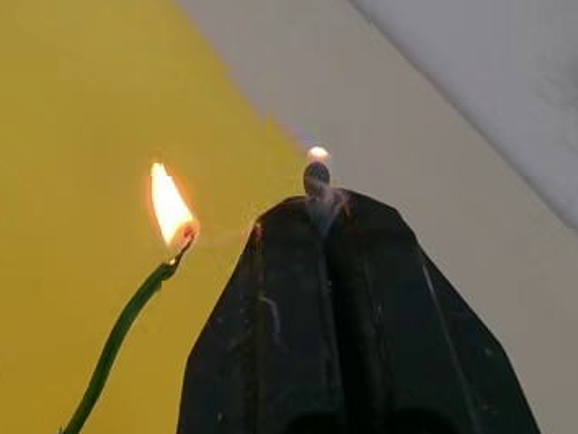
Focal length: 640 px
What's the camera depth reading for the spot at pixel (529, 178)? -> 64.6 centimetres
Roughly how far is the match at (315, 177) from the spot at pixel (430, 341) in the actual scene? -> 4.0 centimetres
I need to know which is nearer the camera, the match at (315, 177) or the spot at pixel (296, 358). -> the spot at pixel (296, 358)
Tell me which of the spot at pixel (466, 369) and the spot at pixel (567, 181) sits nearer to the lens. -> the spot at pixel (466, 369)
